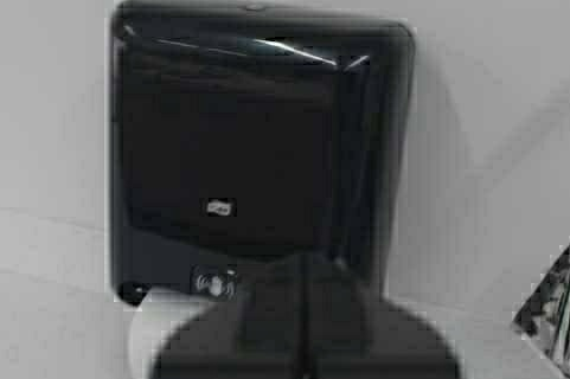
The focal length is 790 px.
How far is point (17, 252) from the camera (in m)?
1.108
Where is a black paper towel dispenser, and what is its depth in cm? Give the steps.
Location: (258, 113)
Edges: (110, 148), (399, 152)
Size in pixels = sqrt((399 - 110)^2 + (152 - 148)^2) = 289 px
Actual size ≈ 29.6 cm
Depth = focal length * actual size / size in pixels = 790 * 29.6 / 289 = 80.9 cm
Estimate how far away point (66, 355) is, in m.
0.935
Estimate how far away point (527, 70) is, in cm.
80.8
